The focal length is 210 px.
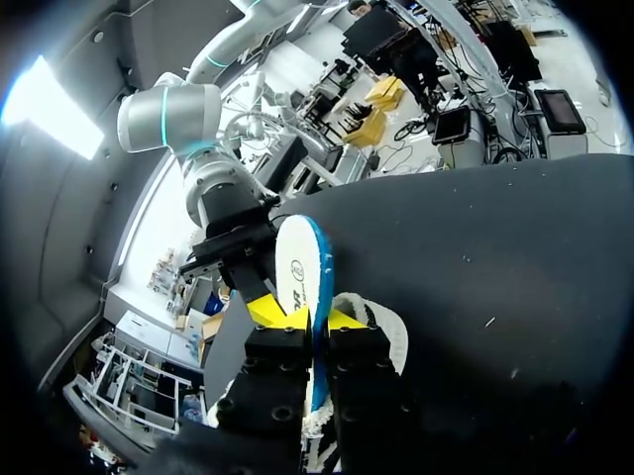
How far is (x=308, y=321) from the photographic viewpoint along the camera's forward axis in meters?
0.10

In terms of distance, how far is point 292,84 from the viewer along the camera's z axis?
442.0 centimetres

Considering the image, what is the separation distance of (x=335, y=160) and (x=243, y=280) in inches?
66.80

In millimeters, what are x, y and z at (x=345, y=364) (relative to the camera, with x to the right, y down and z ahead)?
(10, 50, 68)

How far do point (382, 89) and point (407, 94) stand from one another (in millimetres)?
320

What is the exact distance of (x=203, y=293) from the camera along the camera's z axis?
3.85 metres

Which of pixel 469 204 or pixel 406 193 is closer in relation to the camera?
pixel 469 204

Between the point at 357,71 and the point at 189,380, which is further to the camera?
the point at 357,71

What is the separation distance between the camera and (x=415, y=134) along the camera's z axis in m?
1.55

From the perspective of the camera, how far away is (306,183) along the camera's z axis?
212.7 cm

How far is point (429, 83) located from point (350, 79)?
449.5cm

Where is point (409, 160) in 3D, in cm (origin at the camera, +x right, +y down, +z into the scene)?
(71.5, -56.8, 147.7)

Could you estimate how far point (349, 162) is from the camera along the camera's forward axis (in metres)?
1.73

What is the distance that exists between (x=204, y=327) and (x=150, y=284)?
3897mm

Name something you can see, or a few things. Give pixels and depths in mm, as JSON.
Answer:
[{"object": "insole", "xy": [297, 262], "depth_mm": 112}]

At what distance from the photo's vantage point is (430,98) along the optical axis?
1.32 metres

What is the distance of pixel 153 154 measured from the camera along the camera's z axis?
321.0cm

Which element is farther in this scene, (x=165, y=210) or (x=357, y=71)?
(x=357, y=71)
